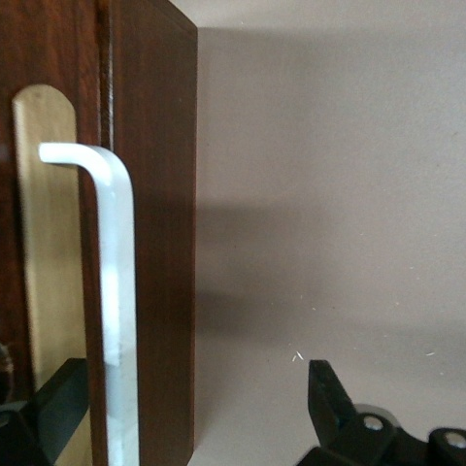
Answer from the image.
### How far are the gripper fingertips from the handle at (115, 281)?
0.06 m

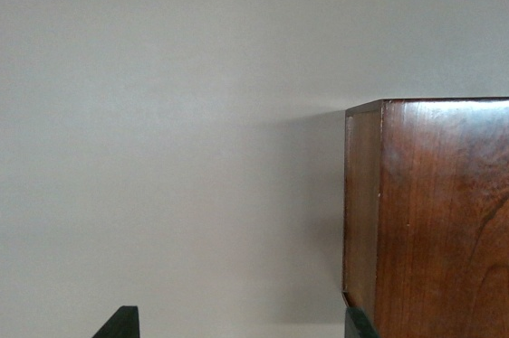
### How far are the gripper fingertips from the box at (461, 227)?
0.37 m

